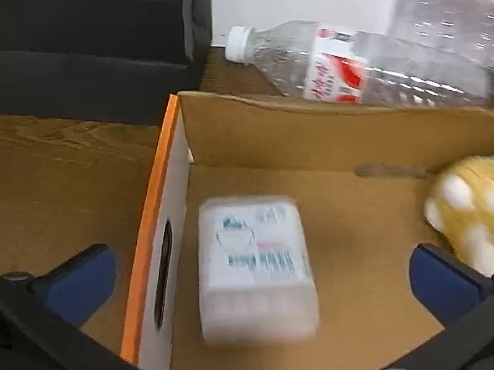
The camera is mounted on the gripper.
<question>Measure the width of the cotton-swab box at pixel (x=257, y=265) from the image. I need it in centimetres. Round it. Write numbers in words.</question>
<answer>six centimetres</answer>
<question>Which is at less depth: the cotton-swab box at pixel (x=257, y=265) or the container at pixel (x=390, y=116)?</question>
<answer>the cotton-swab box</answer>
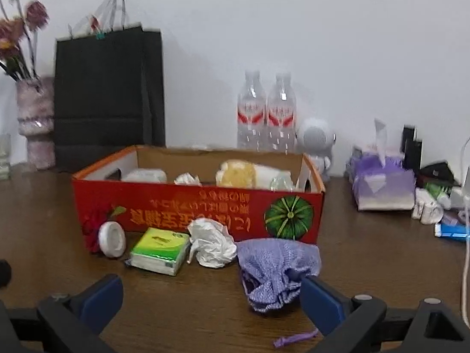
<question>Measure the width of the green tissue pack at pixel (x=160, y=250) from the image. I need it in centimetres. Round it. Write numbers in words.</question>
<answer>six centimetres</answer>
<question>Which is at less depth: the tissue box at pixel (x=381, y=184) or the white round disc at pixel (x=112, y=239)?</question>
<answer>the white round disc</answer>
